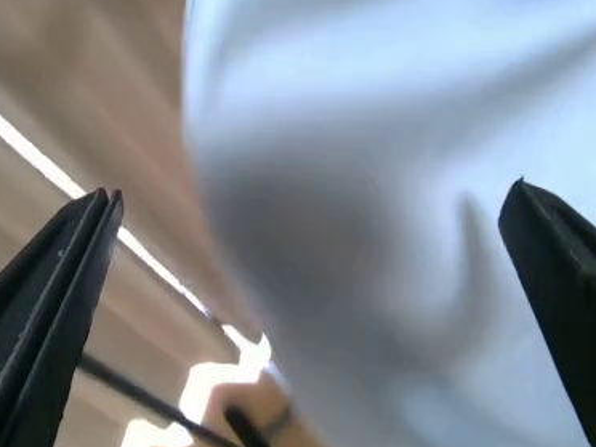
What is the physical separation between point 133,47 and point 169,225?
298mm

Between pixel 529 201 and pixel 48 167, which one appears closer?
pixel 529 201

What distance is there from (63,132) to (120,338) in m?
0.452

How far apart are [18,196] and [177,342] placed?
468 mm

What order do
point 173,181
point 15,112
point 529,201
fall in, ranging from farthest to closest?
point 173,181 > point 15,112 > point 529,201

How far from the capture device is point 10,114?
0.636 metres

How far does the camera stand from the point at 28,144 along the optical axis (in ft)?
2.190

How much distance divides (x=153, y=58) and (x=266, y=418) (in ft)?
2.510

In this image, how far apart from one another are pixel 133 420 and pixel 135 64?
77.8cm

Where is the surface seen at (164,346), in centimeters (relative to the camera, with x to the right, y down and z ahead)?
(-28.1, 25.5, 106.9)

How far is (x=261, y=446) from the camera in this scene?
3.478ft

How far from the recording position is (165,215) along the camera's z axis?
86.3 cm

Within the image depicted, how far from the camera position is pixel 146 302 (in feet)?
3.096

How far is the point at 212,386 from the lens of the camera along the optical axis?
1.187 m

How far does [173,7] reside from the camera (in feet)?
2.344

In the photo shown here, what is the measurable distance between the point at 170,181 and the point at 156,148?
67 millimetres

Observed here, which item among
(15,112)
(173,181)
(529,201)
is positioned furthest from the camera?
(173,181)

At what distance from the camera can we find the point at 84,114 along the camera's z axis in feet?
2.328

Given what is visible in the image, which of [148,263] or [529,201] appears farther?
[148,263]

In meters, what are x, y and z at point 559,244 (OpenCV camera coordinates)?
(0.063, 0.005, 0.130)

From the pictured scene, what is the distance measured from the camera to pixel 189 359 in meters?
1.122

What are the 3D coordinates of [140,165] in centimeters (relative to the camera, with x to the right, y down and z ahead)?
(-24.7, -9.1, 79.9)

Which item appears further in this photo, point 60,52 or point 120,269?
point 120,269
